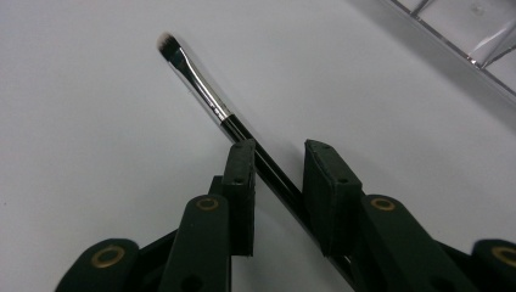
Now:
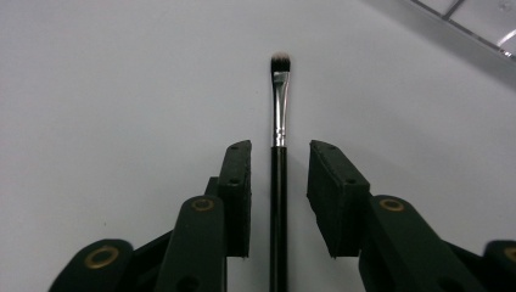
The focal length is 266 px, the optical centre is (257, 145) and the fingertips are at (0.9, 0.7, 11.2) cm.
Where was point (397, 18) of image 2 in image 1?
[363, 9]
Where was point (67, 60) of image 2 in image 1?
out of view
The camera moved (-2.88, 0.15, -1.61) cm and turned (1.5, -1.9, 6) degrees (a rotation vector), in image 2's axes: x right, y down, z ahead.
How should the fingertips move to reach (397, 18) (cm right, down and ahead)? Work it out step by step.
In image 1: (363, 9)
Lens distortion: small
Without the rotation = (363, 9) rotated by (-1.5, 1.9, -6) degrees = (357, 5)
Shift in x = 357 - 397 = -40 px
Pixels from centre = 357 - 257 = 100 px
Depth = (focal length * move right - pixels from centre * move ahead) / shift = (266 * (-2.88) - 100 * (-1.61)) / (-40) = (-766.08 - (-161)) / (-40) = -605.08 / (-40) = 15.1 cm
Right of the camera = (x - centre x) * depth / focal length = (397 - 257) * 15.1 / 266 = 7.9 cm
Down from the camera = (y - centre y) * depth / focal length = (18 - 145) * 15.1 / 266 = -7.2 cm
Offset = (right, down, depth) - fingertips = (7.9, -7.2, 15.1) - (0.9, 0.7, 11.2) = (7.0, -7.9, 3.9) cm
Would the fingertips close on that exact spot? no
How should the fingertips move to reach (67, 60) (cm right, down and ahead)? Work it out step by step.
In image 1: out of view, so can't triangulate
Depth by eye ≈ 14.4 cm
Right of the camera ≈ -10.4 cm
Down from the camera ≈ -4.7 cm
Offset = (right, down, depth) - fingertips = (-10.4, -4.7, 14.4) - (0.9, 0.7, 11.2) = (-11.3, -5.4, 3.2) cm
Would the fingertips close on that exact spot? no
